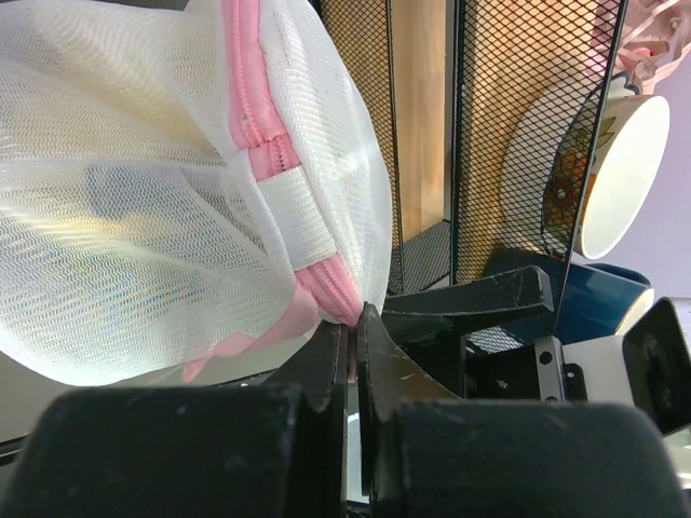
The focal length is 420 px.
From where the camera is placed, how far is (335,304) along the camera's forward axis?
0.409 feet

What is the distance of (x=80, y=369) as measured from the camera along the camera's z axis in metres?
0.134

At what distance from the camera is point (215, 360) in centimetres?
42.5

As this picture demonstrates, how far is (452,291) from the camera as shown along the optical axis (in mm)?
197

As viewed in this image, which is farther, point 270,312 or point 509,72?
point 509,72

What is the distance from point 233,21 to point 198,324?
96 millimetres

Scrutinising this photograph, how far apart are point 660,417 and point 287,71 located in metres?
0.173

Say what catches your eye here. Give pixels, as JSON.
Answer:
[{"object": "mesh", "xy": [65, 221]}]

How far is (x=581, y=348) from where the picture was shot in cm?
19.3

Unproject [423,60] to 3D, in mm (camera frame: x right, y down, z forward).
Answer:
(75, -206, 434)

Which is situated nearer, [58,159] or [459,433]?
[459,433]

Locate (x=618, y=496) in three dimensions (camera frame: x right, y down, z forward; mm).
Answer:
(18, 16, 29)

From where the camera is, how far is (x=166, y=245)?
139 mm

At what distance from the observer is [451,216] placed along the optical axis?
321mm

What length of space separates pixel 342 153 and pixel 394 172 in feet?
0.735

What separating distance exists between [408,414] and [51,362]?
5.44 inches

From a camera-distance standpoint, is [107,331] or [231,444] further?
[107,331]

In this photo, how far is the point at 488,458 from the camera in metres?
0.031
